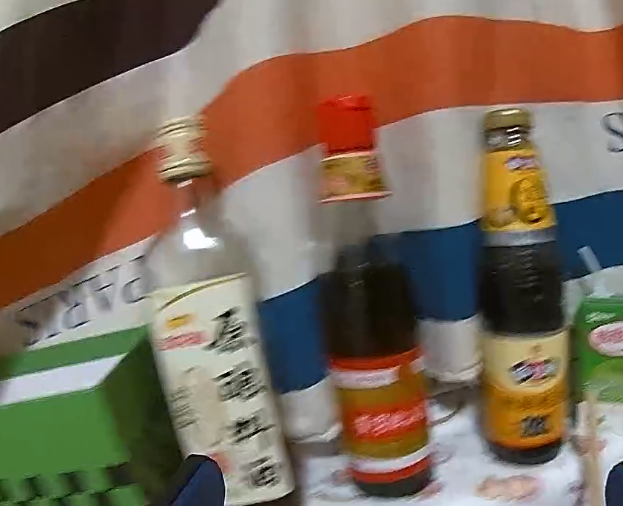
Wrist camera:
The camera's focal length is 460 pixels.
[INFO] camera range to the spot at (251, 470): 25.2 cm
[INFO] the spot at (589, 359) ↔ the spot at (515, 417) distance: 8.2 cm
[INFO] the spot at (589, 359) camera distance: 28.7 cm
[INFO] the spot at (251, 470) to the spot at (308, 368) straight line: 7.6 cm
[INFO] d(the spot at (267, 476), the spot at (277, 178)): 18.0 cm
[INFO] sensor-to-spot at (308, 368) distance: 28.9 cm
